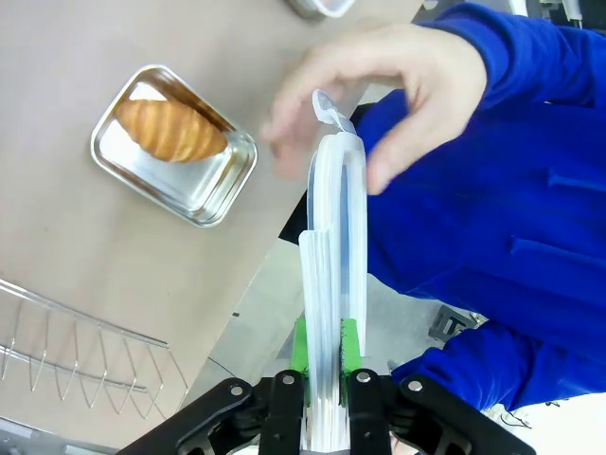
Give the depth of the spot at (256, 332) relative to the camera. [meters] around 1.702 m
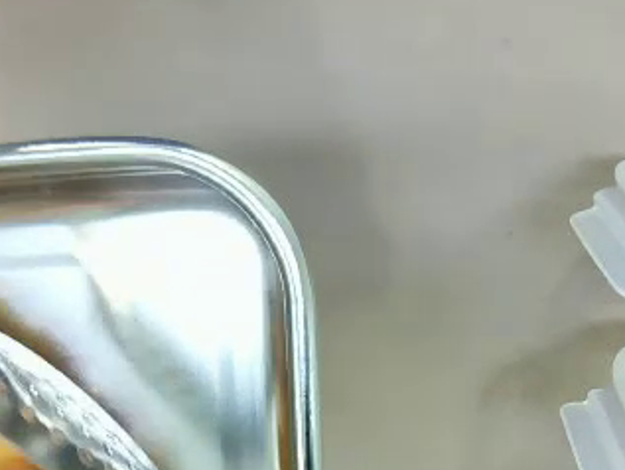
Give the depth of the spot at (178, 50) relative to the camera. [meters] around 0.313 m
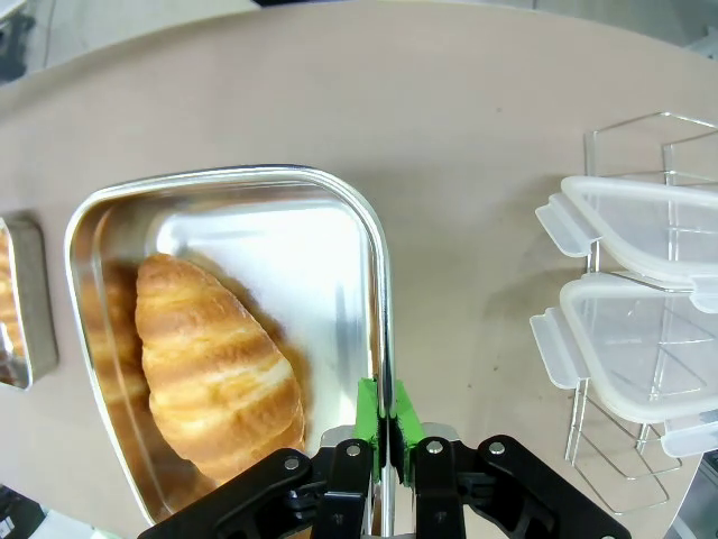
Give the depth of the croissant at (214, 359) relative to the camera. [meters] around 0.172 m
